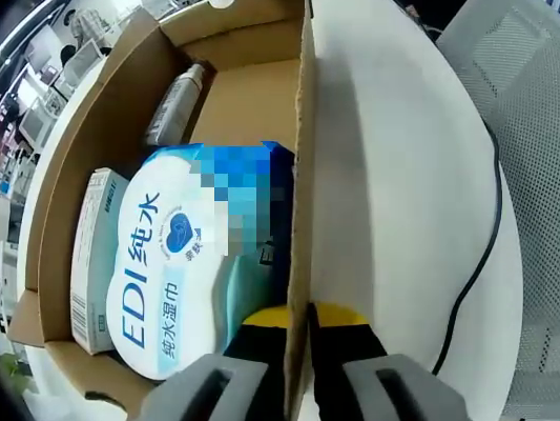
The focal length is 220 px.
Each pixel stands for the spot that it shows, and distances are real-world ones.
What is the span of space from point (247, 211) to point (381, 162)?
0.099m

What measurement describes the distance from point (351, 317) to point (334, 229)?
0.059m

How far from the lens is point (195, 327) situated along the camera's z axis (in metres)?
0.072

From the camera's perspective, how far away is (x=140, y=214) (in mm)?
93

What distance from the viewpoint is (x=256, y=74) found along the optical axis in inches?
7.51

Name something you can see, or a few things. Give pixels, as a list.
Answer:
- box side wall [304, 160]
- black cable [493, 235]

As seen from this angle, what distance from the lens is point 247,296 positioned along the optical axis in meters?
0.086

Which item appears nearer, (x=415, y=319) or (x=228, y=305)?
(x=228, y=305)

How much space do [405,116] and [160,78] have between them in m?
0.226

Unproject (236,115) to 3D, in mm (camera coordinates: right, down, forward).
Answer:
(-38, -80, 175)

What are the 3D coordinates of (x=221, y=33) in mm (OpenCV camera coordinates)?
(-62, -169, 158)

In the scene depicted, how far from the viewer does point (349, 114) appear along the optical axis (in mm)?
154

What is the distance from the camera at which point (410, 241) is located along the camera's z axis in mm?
116

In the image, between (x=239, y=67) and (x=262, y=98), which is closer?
(x=262, y=98)

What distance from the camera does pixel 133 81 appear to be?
136 millimetres

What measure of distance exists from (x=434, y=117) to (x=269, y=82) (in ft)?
0.493

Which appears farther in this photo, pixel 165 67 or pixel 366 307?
pixel 165 67

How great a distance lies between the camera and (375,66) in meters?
0.167
